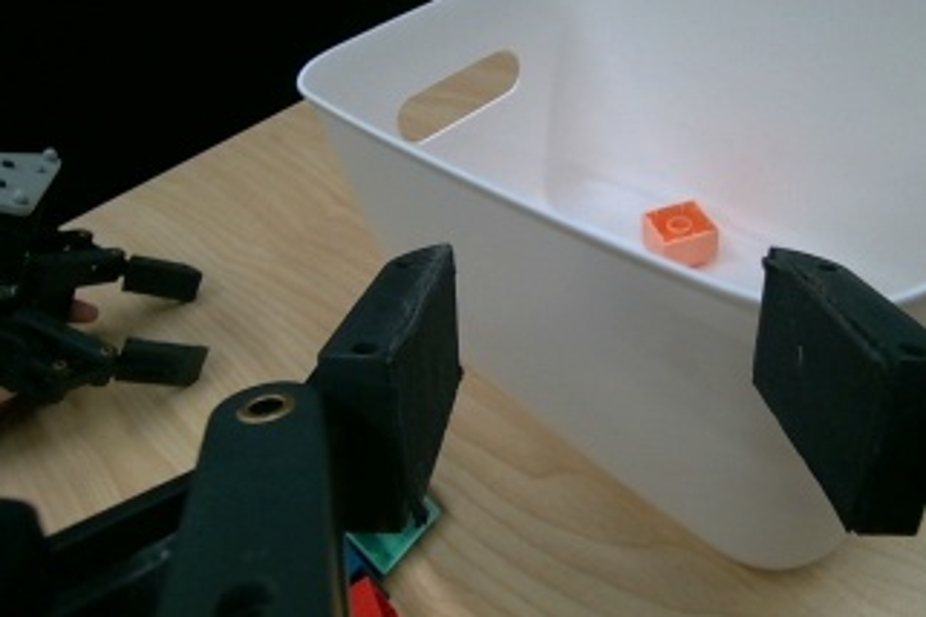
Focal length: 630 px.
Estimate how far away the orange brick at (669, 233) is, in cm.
33.2
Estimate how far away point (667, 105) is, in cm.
34.8
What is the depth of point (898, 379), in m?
0.07
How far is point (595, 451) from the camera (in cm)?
24.8
